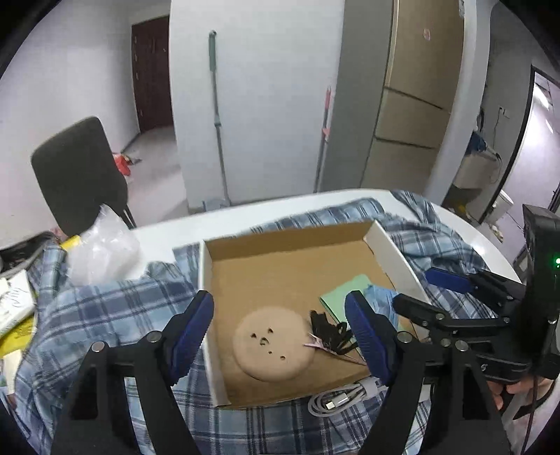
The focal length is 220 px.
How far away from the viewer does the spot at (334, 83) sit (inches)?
40.3 inches
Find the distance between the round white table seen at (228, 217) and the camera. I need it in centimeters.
34.7 centimeters
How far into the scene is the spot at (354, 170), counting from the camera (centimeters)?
108.4 centimeters
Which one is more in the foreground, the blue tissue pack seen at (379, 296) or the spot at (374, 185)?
the blue tissue pack seen at (379, 296)
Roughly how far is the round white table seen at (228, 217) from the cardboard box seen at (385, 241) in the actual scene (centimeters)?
24.6 centimeters
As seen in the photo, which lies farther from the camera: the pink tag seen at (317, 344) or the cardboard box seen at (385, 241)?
the cardboard box
